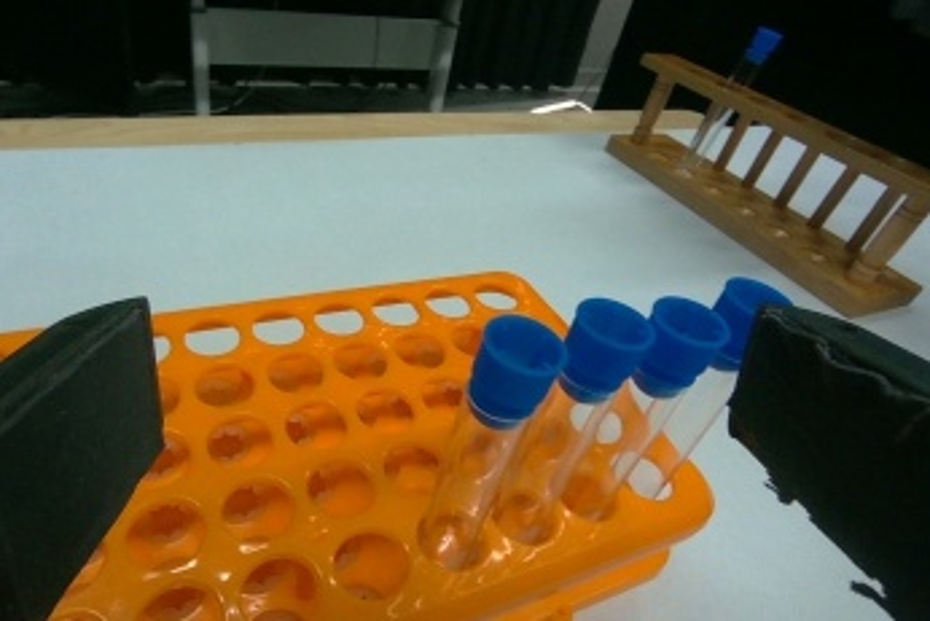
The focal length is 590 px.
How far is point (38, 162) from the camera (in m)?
0.36
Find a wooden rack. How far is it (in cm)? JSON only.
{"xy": [839, 267], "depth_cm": 38.2}
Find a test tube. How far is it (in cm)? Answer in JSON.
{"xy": [522, 356], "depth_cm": 11.4}
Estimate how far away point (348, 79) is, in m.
2.29
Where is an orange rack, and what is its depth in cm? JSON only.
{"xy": [264, 533], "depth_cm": 14.8}
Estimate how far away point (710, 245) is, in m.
0.41
